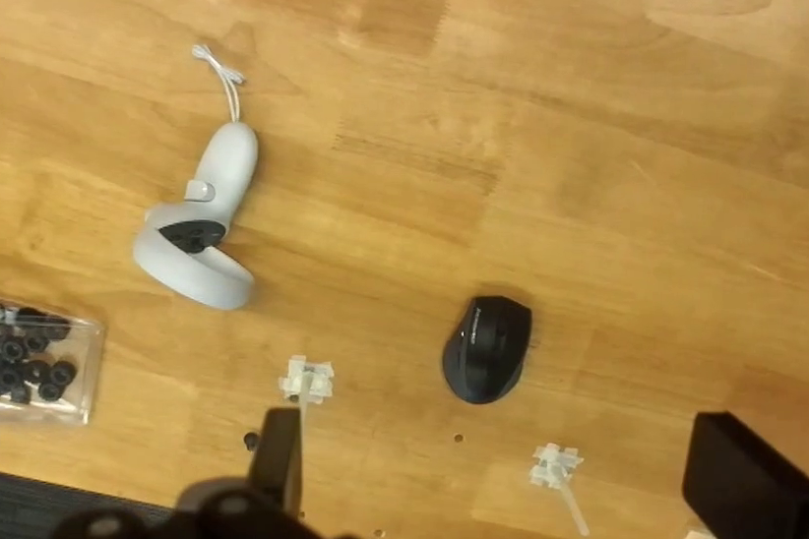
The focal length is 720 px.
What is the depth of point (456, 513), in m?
0.715
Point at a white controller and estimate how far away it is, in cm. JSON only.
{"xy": [222, 192], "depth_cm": 54.5}
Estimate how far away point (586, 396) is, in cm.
66.1
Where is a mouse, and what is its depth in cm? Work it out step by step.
Pixel: (488, 350)
Edge pixels: (469, 403), (502, 296)
Span in pixels = √((502 − 469)² + (403 − 296)²) = 112 px
Real span ≈ 10.0 cm
Distance = focal length × real span ÷ span in pixels = 720 × 10.0 ÷ 112 = 64.3 cm
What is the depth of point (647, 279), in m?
0.614
